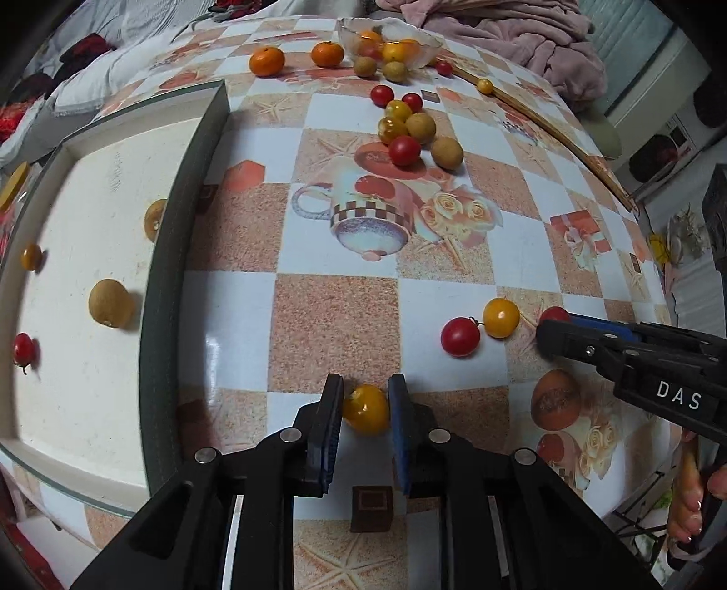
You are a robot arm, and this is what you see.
Q1. Quick one: depth of the surface at (433, 199)? Roughly is fine.
A1. Looks like 7 in.

Q2. Roughly how far is the surface at (267, 87) from the surface at (555, 381) in the actual scene? Roughly is fine.
A2. About 14 in.

Q3. Which is closer to the camera if you compare the surface at (419, 512) and the surface at (408, 436)?
A3. The surface at (408, 436), it seems.

Q4. Distance of the surface at (267, 87) from the lens? Roughly is fine.
A4. It's 8 in away.

Q5. does the surface at (574, 416) sit further than 2 in away from the lens
True or false?
A5. true

